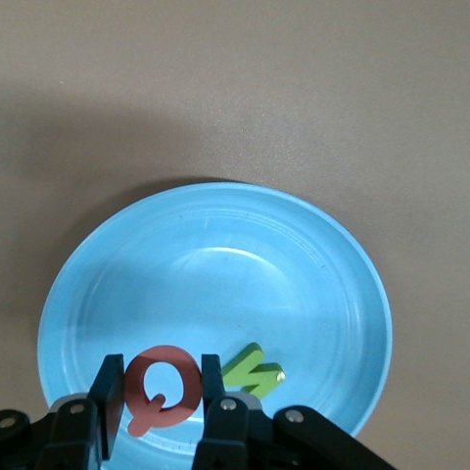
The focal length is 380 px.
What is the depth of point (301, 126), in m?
0.209
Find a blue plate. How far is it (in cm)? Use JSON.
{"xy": [215, 268], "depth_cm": 21.9}
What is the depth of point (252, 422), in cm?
11.3
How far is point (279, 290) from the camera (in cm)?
22.3
